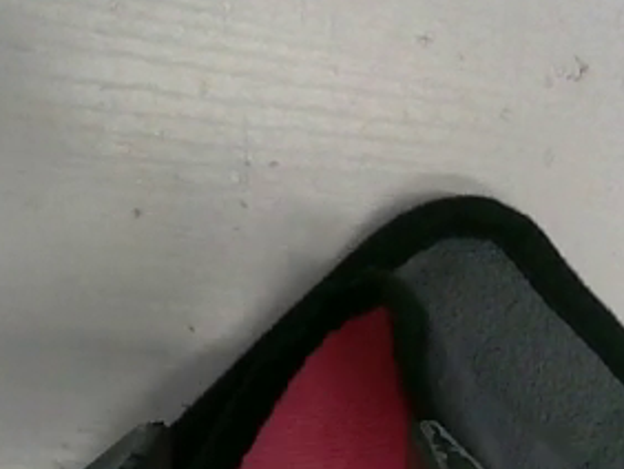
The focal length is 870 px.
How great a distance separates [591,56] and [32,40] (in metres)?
0.130

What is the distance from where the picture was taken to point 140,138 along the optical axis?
18.0 cm

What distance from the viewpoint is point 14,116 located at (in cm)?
17.1

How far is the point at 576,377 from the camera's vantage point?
8.59 inches

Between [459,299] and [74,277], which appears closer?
[74,277]

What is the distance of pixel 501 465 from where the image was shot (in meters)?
0.212

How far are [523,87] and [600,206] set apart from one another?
0.128 feet

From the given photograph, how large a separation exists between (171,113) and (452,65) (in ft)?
0.217

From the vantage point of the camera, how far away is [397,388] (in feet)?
0.636

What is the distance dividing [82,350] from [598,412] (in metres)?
0.132

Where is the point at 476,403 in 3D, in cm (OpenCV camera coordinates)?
(4.0, 4.1, 20.6)

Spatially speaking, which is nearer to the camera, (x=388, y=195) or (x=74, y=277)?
(x=74, y=277)

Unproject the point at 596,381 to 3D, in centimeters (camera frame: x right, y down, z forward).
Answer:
(7.5, 3.9, 22.1)

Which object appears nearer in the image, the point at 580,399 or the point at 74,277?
the point at 74,277

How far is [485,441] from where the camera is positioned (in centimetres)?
20.8

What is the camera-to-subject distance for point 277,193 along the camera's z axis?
0.191m

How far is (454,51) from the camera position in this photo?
0.200 meters

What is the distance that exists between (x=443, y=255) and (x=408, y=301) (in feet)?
0.053

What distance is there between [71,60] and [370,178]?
6.9 cm

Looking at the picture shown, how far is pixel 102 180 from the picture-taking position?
17.8 centimetres

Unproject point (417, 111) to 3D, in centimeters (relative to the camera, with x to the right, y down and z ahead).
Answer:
(2.4, -2.8, 20.0)
